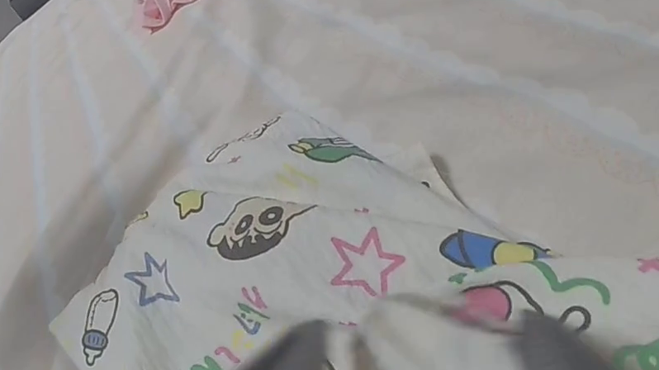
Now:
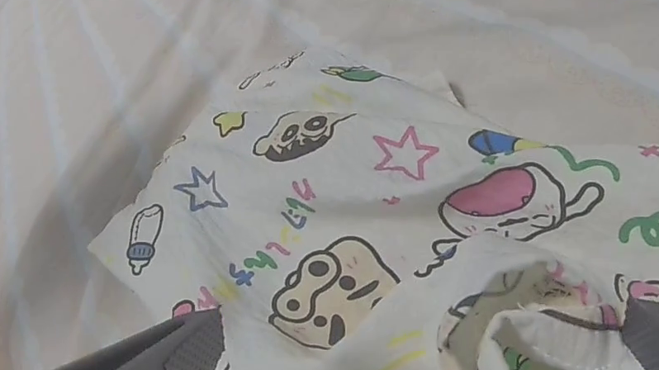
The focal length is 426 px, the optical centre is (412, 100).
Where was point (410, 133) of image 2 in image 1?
[373, 236]
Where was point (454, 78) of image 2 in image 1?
[439, 149]
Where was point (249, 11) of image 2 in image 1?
[232, 67]
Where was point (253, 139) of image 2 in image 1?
[209, 226]
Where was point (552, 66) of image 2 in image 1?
[551, 135]
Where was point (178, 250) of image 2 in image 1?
[126, 347]
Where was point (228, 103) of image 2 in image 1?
[192, 178]
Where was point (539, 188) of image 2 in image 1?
[515, 312]
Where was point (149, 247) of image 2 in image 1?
[102, 336]
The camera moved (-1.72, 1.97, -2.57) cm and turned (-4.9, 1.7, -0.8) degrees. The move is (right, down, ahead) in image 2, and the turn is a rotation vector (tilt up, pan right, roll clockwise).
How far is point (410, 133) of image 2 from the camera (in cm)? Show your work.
Same point in image 1: (373, 236)
Lens distortion: small
Corrected for the turn = (373, 236) rotated by (4.9, -1.7, 0.8) degrees = (360, 197)
Shift in y = 197 - 133 = 64 px
Pixels from centre = 197 - 100 = 97 px
Depth = (focal length · move down - pixels from centre · move ahead) / shift = (426 · 1.97 - 97 · (-2.57)) / 64 = (839.22 - (-249.29)) / 64 = 1088.51 / 64 = 17.0 cm
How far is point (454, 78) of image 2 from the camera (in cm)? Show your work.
Same point in image 1: (439, 149)
Lens distortion: small
Corrected for the turn = (439, 149) rotated by (4.9, -1.7, 0.8) degrees = (426, 113)
Shift in y = 113 - 78 = 35 px
Pixels from centre = 113 - 100 = 13 px
Depth = (focal length · move down - pixels from centre · move ahead) / shift = (426 · 1.97 - 13 · (-2.57)) / 35 = (839.22 - (-33.41)) / 35 = 872.63 / 35 = 24.9 cm
